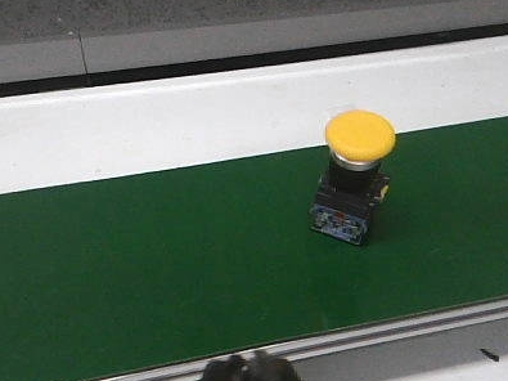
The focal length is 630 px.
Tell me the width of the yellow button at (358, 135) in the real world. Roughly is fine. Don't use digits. four centimetres
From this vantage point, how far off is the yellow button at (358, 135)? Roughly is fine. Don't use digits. thirty-three centimetres
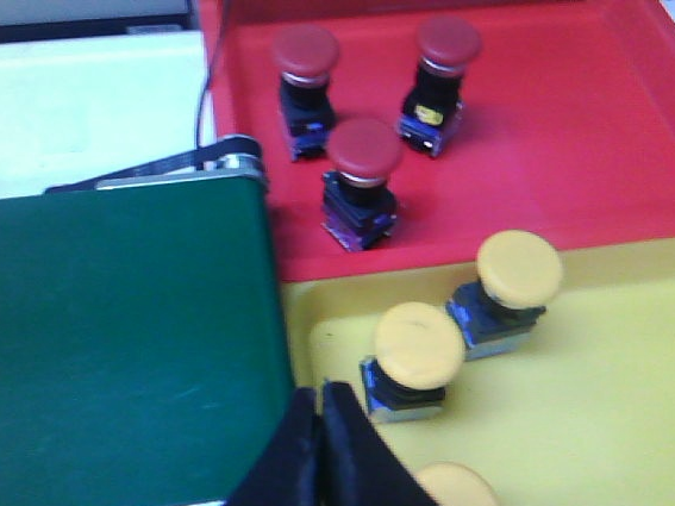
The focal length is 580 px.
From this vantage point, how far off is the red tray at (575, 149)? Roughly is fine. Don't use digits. thirty-nine centimetres
